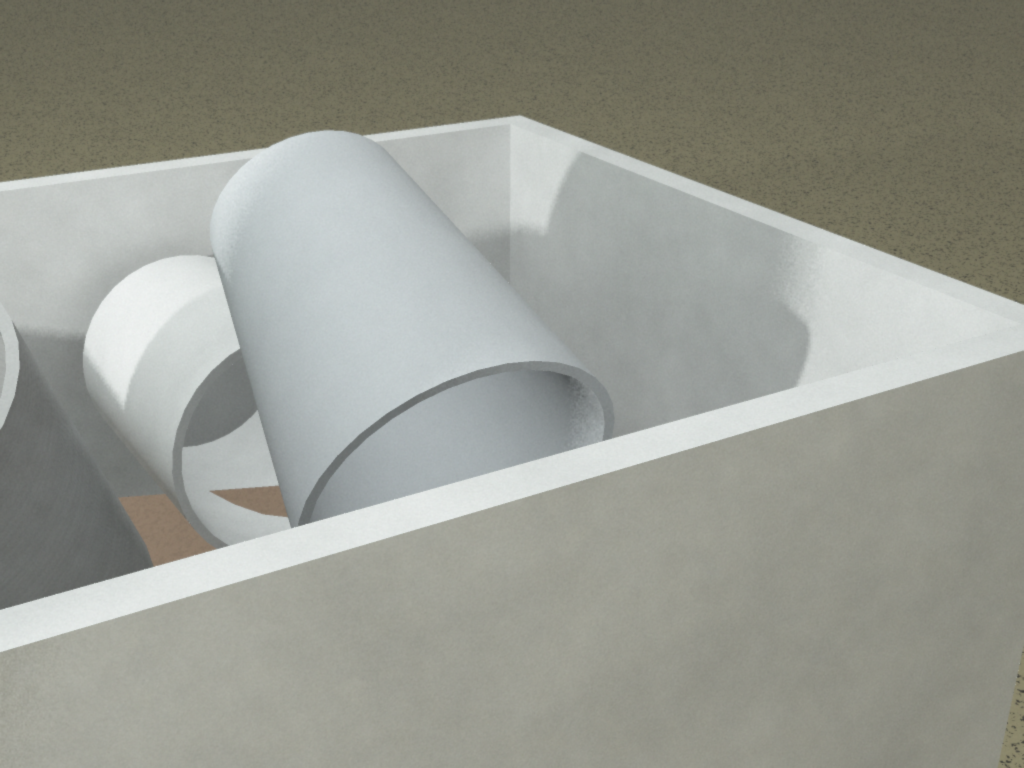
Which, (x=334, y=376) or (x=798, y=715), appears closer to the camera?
(x=334, y=376)

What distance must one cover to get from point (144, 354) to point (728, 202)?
0.690 ft

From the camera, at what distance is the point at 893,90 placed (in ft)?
5.588

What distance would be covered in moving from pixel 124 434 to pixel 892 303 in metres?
0.263

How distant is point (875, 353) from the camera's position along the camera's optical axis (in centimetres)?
38.6

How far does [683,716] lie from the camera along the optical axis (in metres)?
0.303

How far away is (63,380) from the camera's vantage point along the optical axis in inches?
19.29

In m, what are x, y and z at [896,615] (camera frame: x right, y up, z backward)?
(0.104, -0.063, -0.334)

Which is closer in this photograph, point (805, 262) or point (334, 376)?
point (334, 376)

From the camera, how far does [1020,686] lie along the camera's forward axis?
0.540m

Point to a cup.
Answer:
(383, 334)

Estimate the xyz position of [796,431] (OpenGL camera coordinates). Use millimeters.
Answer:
(66, -11, -286)

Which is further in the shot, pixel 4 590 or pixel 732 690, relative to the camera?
pixel 732 690

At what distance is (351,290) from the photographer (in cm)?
30.9

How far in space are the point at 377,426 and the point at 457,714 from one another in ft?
0.218

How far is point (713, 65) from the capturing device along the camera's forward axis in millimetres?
1870

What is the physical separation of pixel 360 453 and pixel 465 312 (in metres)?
0.082

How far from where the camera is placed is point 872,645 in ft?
1.095
